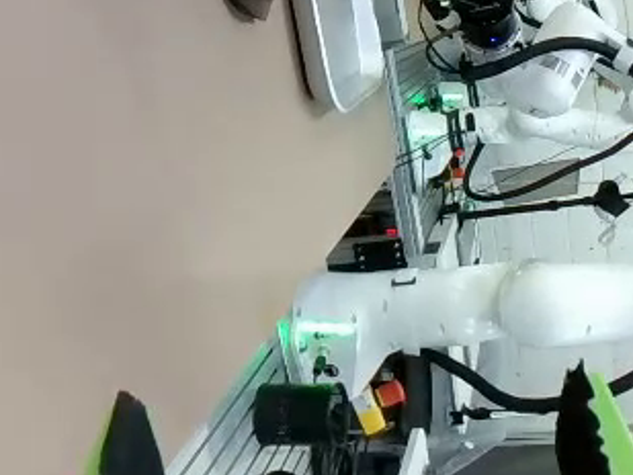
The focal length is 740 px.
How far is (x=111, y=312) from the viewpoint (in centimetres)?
37.9

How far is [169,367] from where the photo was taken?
0.43 m

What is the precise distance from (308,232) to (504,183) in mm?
2443

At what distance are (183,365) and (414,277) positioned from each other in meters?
0.60

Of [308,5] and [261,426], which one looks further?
[261,426]

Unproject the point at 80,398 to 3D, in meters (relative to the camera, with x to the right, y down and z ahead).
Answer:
(-0.116, 0.079, 0.347)

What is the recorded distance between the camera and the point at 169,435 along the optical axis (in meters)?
0.42

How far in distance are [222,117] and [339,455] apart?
67.8 cm

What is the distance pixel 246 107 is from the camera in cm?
57.1

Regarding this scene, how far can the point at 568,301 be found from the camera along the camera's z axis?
2.854ft

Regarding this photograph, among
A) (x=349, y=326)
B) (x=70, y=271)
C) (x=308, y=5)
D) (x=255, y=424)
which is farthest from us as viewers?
(x=349, y=326)

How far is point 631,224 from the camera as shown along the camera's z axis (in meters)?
3.56

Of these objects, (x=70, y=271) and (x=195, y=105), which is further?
(x=195, y=105)

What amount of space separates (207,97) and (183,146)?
57 mm

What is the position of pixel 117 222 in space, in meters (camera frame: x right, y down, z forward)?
(-0.107, -0.008, 0.390)

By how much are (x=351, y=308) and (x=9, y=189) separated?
0.74 m

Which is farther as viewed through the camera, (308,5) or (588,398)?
(308,5)

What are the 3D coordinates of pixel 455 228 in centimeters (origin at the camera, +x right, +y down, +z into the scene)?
(50.4, -3.2, 264.2)

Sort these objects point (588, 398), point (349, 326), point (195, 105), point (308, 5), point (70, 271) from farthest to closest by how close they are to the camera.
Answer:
point (349, 326)
point (308, 5)
point (195, 105)
point (70, 271)
point (588, 398)

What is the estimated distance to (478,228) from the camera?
10.970ft

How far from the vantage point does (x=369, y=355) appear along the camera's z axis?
3.378 ft

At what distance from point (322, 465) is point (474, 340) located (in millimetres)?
274

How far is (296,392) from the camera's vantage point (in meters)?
0.90
